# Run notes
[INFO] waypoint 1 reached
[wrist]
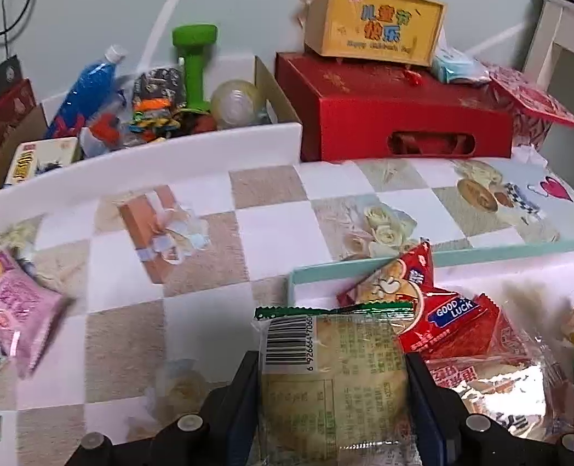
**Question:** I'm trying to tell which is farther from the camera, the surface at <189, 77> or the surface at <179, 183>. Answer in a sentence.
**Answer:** From the camera's viewpoint, the farther of the surface at <189, 77> and the surface at <179, 183> is the surface at <189, 77>.

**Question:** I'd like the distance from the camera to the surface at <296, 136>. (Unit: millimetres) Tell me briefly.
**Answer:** The depth of the surface at <296, 136> is 325 millimeters.

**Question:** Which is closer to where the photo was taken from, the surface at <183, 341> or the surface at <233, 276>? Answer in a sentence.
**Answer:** Of the surface at <233, 276> and the surface at <183, 341>, the one nearer the lens is the surface at <183, 341>.

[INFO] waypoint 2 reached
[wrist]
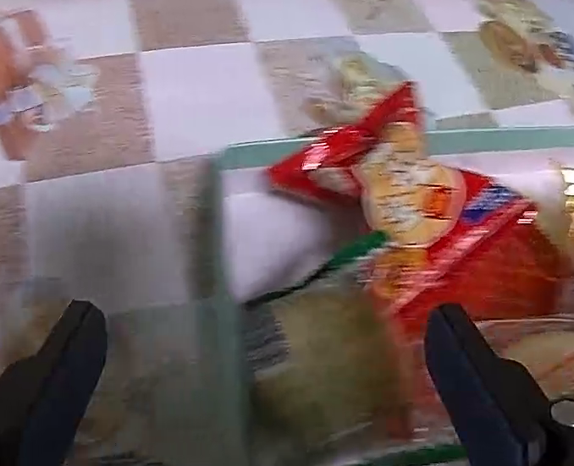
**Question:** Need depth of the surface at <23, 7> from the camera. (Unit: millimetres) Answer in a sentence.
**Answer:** The surface at <23, 7> has a depth from the camera of 254 millimeters.

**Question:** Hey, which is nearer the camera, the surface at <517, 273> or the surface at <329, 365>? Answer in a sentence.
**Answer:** Weighing the surface at <517, 273> against the surface at <329, 365> for camera distance, the nearer is the surface at <329, 365>.

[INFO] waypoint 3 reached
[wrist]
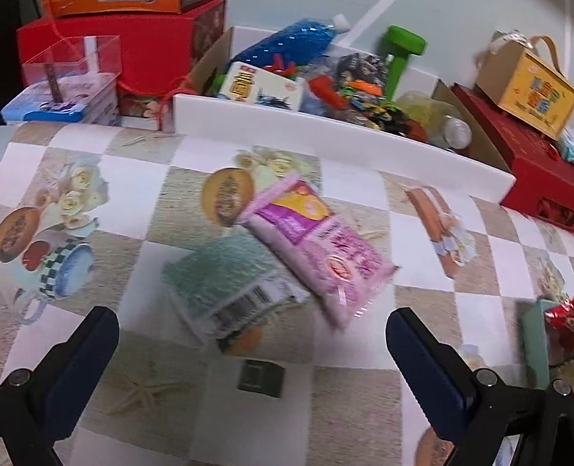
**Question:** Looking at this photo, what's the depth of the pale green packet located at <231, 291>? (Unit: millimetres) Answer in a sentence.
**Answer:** The camera's distance to the pale green packet located at <231, 291> comes out to 171 millimeters.

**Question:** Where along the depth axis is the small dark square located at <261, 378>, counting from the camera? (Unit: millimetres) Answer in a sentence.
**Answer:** From the lens, the small dark square located at <261, 378> is about 169 millimeters away.

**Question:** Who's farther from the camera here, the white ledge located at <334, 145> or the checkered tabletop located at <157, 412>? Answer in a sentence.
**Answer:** Of the white ledge located at <334, 145> and the checkered tabletop located at <157, 412>, the one sitting further away is the white ledge.

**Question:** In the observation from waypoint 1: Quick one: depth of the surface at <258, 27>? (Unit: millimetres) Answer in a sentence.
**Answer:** Measured from the camera, the surface at <258, 27> is 502 millimeters away.

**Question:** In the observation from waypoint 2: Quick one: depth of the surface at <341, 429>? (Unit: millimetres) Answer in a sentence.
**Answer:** The surface at <341, 429> lies at roughly 145 millimeters from the camera.

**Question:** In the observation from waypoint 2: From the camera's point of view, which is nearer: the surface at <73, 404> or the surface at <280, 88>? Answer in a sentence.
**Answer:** Between the surface at <280, 88> and the surface at <73, 404>, the nearer to the camera turns out to be the surface at <73, 404>.

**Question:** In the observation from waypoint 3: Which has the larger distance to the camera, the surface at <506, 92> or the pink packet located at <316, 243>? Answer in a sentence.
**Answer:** Measured from the camera, the farther of the surface at <506, 92> and the pink packet located at <316, 243> is the surface at <506, 92>.

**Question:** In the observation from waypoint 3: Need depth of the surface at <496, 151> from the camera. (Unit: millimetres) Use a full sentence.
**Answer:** The camera's distance to the surface at <496, 151> comes out to 364 millimeters.

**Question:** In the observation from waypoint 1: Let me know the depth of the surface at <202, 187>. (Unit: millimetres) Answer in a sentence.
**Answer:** The surface at <202, 187> has a depth from the camera of 286 millimeters.

